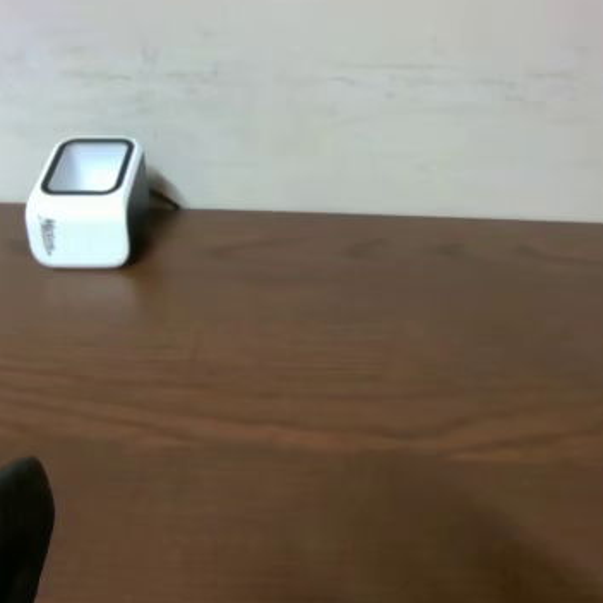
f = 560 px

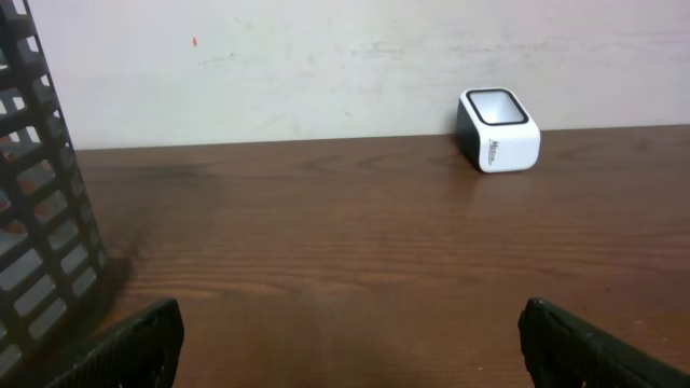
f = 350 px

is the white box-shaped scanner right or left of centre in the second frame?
right

